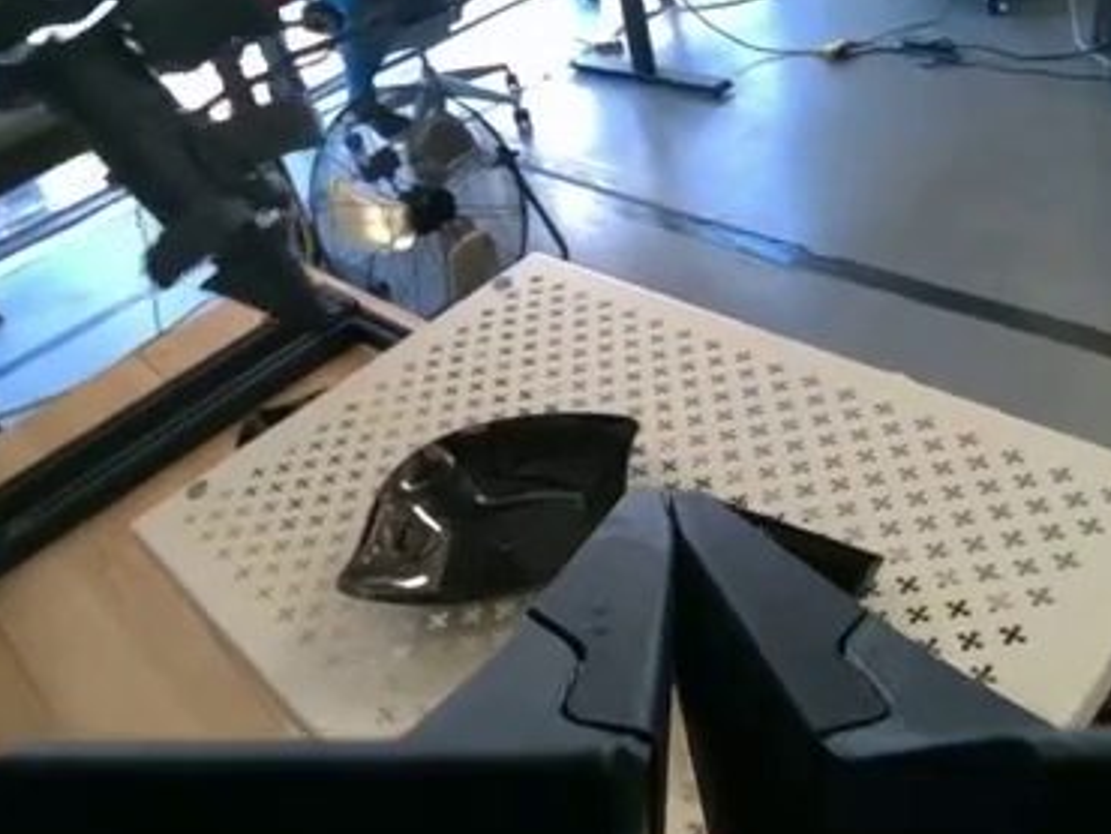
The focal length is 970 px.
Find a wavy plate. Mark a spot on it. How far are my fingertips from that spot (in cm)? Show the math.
Where the fingertips would meet: pixel (680, 524), depth ≈ 10.9 cm
Wavy plate: pixel (484, 502), depth ≈ 32.1 cm
Ahead = object depth - fingertip depth = 32.1 - 10.9 = 21.2 cm
Right of the fingertips ≈ -4.4 cm
Down from the fingertips ≈ 2.9 cm
Total distance = √(ahead² + right² + down²) = √(21.2² + (-4.4)² + 2.9²) = 21.8 cm
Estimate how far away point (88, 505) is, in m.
0.66
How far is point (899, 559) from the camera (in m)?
0.29
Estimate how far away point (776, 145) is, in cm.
283.1
